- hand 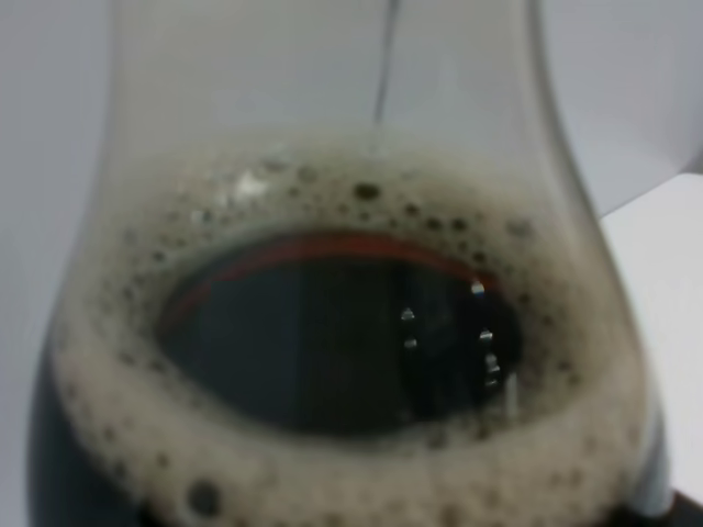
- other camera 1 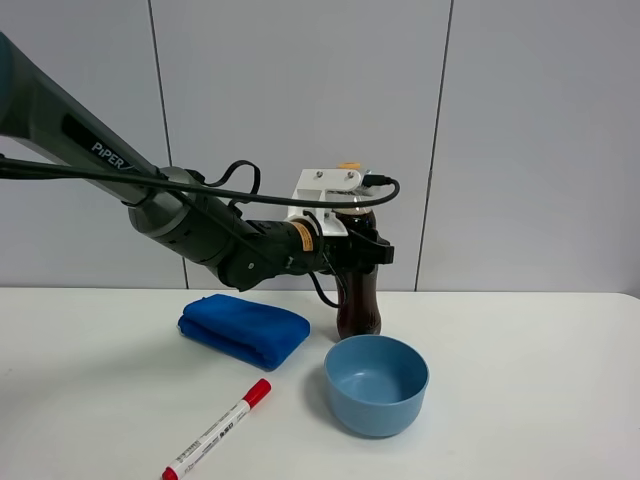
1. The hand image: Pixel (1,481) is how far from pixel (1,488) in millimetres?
approximately 3 millimeters
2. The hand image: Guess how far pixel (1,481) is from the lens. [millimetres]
approximately 234 millimeters
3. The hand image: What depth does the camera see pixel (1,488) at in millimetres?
approximately 233 millimeters
